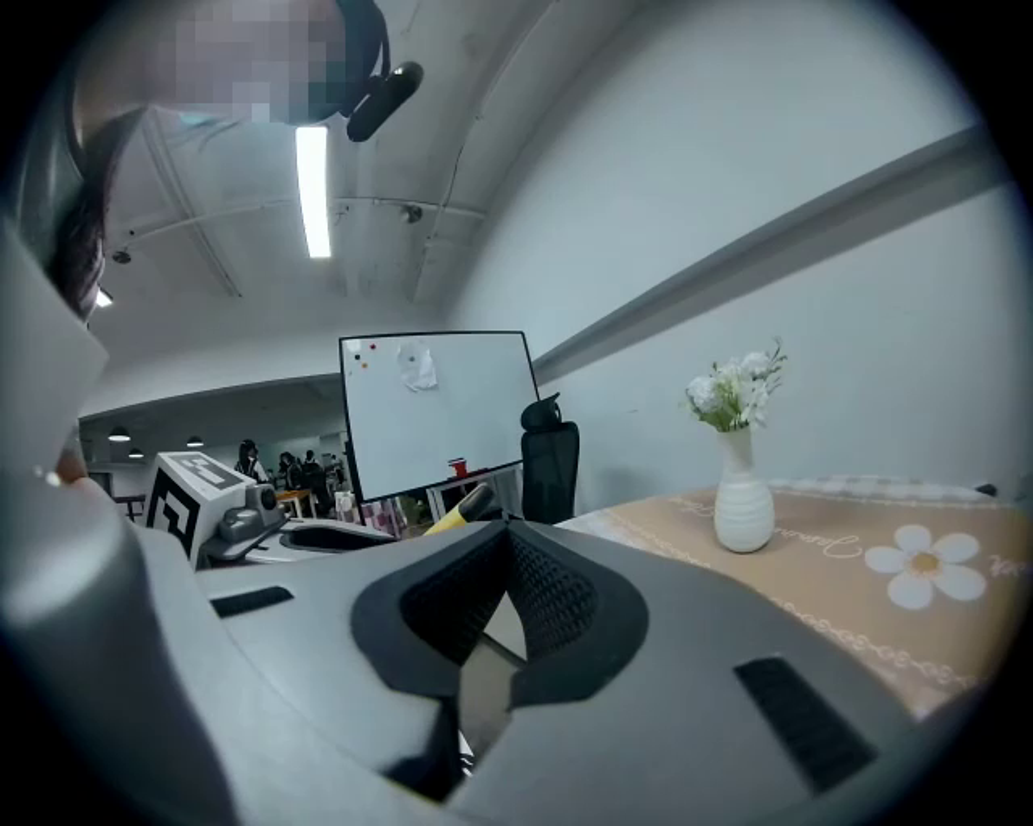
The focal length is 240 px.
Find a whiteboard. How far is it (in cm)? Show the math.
Location: (434, 410)
Opposite edges: (433, 333), (448, 482)
Size in the image = √((448 - 433)² + (482 - 333)²) = 150 px
True size ≈ 88.3 cm
Depth = focal length · true size / size in the image = 240 · 88.3 / 150 = 141.3 cm
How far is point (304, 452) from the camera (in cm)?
423.7
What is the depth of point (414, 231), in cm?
218.4
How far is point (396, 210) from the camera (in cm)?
185.2
